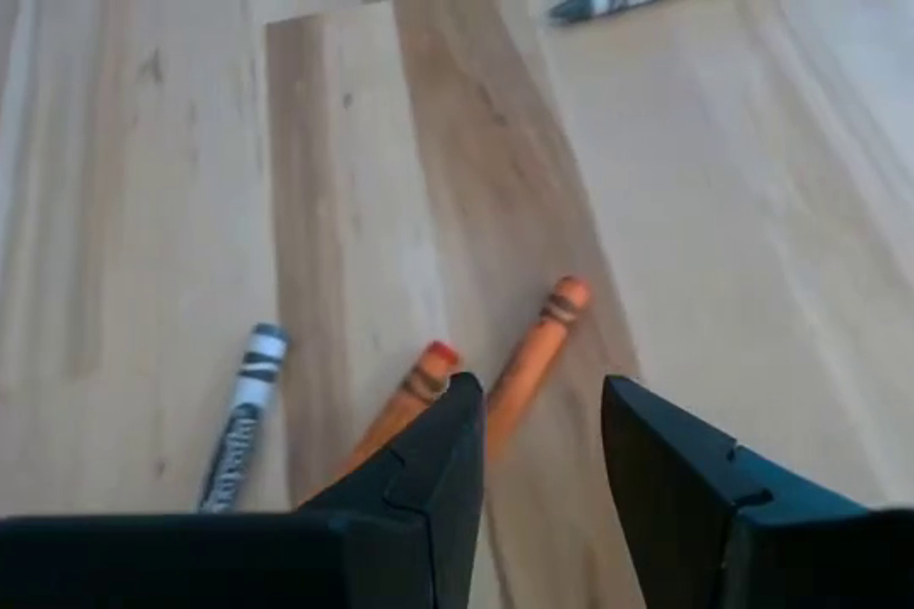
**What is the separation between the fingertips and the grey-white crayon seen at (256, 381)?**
73 millimetres

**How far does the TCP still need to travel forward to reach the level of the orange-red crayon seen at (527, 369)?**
23 millimetres

